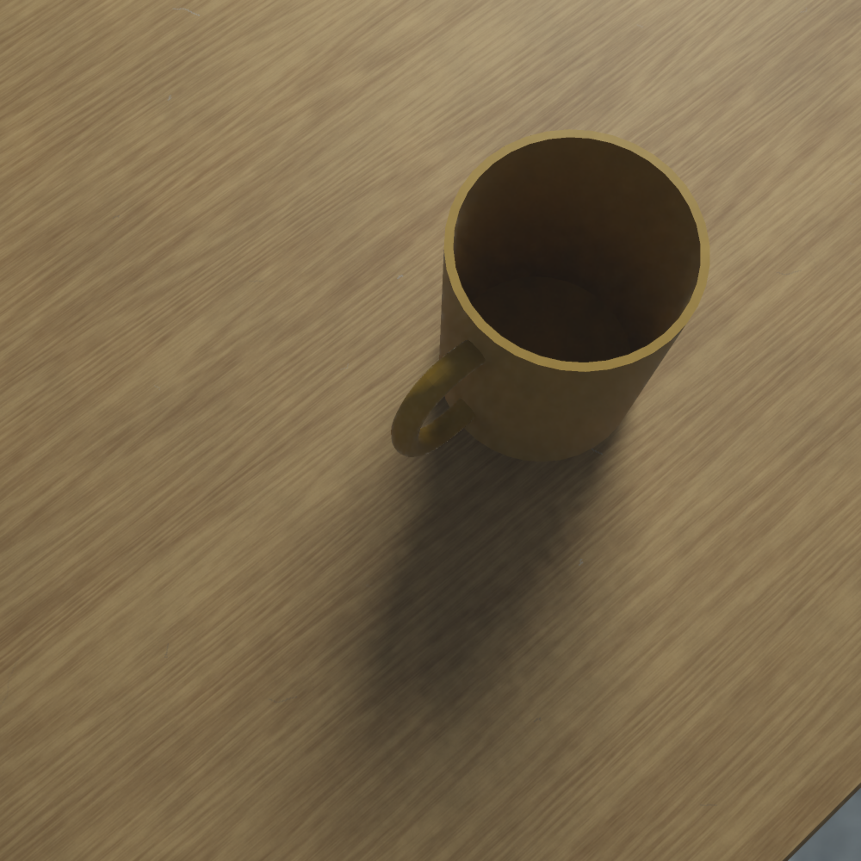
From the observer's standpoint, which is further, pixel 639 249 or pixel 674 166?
pixel 674 166

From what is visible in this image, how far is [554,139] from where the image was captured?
333mm

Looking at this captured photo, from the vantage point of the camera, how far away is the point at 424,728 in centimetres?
38.8

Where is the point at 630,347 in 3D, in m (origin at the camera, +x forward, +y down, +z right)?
(0.428, -0.036, 0.086)

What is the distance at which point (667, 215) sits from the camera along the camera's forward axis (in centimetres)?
34.3

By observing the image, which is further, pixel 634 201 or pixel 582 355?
pixel 582 355

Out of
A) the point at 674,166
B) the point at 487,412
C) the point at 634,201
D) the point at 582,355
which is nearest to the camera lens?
the point at 634,201

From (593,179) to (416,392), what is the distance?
0.338 ft

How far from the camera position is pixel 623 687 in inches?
15.48

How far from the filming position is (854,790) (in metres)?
0.384

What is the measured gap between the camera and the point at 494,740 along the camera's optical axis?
38.7 cm

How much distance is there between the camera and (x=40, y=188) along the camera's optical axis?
0.452m

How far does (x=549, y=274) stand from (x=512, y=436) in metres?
0.085

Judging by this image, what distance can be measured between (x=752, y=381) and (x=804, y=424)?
0.028 meters

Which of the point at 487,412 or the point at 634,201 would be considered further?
the point at 487,412

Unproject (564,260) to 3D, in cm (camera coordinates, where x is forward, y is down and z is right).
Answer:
(41.9, -7.2, 5.6)

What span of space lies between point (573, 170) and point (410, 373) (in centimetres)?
11.8

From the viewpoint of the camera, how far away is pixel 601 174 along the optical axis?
0.351 m

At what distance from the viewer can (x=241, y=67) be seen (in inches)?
18.54

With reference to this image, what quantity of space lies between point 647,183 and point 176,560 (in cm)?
23.4

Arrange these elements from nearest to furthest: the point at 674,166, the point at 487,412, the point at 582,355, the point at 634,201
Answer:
the point at 634,201, the point at 487,412, the point at 582,355, the point at 674,166

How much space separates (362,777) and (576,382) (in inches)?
7.00

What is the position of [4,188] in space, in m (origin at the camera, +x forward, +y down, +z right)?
(0.452, -0.110, -0.194)
